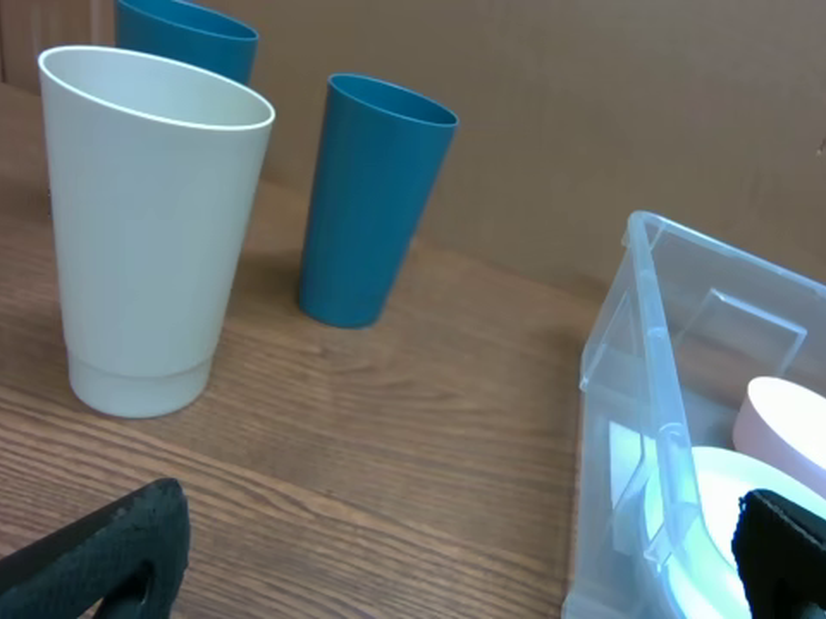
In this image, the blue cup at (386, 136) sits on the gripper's left.
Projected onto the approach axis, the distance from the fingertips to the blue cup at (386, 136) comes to twenty-eight centimetres.
